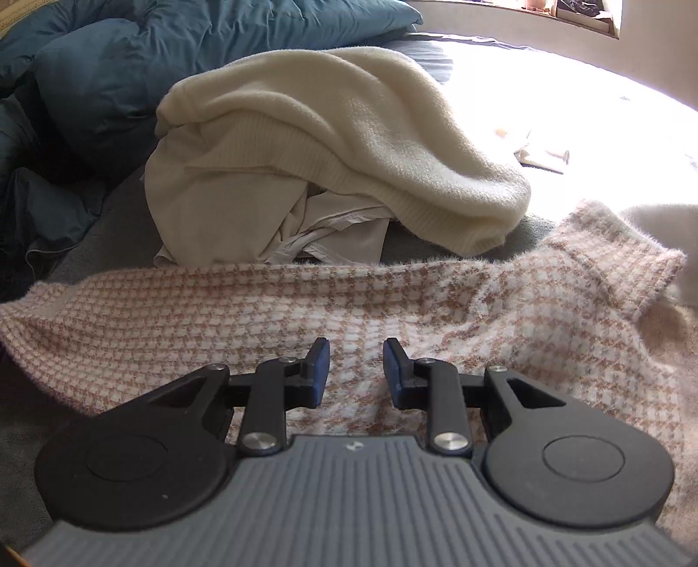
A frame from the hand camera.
depth of the surface at (404, 328): 7.0 in
deeper of the surface at (449, 231) and the surface at (133, 128): the surface at (133, 128)
more distant: the surface at (178, 389) or the surface at (376, 20): the surface at (376, 20)
farther item, the surface at (357, 372) vs the surface at (95, 243): the surface at (95, 243)
